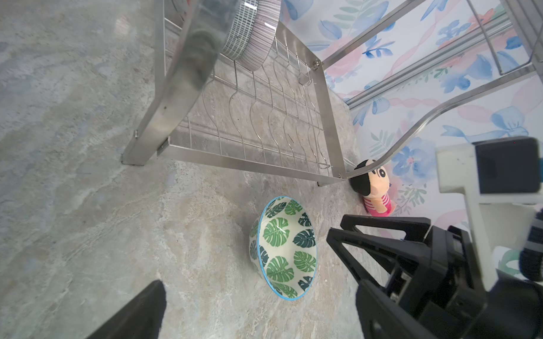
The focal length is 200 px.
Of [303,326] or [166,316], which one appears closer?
[166,316]

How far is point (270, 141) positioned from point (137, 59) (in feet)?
0.74

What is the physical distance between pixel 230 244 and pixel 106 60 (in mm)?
245

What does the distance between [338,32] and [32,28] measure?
1.980 feet

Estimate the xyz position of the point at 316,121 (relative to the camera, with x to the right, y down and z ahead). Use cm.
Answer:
(12.2, -12.1, 55.8)

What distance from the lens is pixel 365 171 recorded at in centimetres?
41.0

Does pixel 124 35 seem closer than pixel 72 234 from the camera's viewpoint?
No

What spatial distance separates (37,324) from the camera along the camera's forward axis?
0.13 m

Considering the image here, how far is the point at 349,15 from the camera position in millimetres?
527

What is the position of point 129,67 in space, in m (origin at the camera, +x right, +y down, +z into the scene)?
(-0.165, -0.110, 0.227)

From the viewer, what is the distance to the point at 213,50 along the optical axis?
0.11 meters

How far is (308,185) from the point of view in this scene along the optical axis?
1.438 feet

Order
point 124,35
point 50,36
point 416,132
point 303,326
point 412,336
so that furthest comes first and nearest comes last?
point 416,132, point 303,326, point 124,35, point 50,36, point 412,336

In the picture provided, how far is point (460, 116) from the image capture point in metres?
0.63

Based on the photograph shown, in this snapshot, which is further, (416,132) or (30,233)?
(416,132)

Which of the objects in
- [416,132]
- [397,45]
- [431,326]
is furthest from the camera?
[397,45]

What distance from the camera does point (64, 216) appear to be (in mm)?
155

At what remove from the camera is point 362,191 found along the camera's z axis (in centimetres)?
58.9

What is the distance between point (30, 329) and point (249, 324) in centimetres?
20.3

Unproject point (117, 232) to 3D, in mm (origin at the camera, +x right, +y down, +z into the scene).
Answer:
(-144, 55, 177)

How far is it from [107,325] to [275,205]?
0.23m

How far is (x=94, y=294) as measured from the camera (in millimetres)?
155

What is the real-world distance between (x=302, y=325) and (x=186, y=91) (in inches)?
14.06
